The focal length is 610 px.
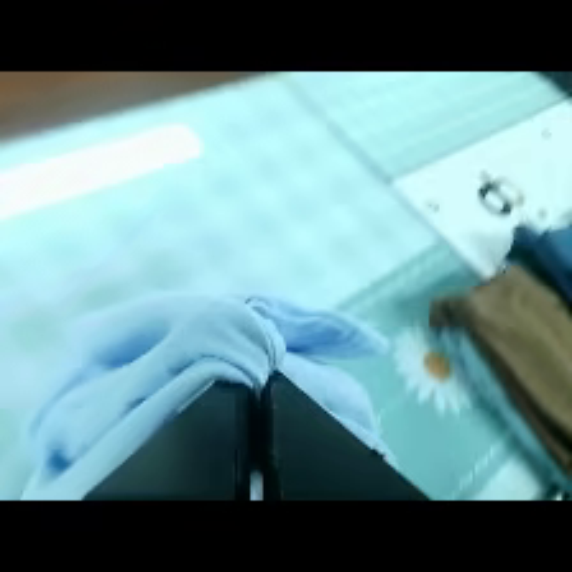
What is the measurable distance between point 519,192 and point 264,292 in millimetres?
516

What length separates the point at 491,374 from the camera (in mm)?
708

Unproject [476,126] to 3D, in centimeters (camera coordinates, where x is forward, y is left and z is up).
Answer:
(102.8, -35.1, 28.5)

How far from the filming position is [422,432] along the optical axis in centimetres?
65.8

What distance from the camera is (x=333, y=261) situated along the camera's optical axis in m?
0.747

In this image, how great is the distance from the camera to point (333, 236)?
771 mm

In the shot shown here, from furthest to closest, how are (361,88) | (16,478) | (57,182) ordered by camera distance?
(361,88) → (57,182) → (16,478)

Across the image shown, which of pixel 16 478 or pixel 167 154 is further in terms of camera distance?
pixel 167 154

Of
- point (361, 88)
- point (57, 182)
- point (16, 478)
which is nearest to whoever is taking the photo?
point (16, 478)

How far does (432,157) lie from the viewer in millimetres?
937

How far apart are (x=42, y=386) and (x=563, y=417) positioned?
54.5 cm

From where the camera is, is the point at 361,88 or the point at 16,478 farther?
the point at 361,88

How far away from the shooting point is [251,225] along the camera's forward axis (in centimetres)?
73.2

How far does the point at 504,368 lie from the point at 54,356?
48.3 centimetres

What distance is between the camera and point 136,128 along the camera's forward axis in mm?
752

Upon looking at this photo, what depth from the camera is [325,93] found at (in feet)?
3.077

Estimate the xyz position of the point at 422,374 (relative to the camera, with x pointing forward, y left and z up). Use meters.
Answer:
(0.702, -0.178, -0.090)

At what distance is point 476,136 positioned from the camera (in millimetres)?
1009

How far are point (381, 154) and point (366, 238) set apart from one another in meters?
0.177

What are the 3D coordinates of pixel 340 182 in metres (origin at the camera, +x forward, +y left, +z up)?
(0.832, -0.101, 0.154)

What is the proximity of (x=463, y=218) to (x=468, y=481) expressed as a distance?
394 mm

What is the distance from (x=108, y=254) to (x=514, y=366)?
0.464m

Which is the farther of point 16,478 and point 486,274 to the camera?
point 486,274
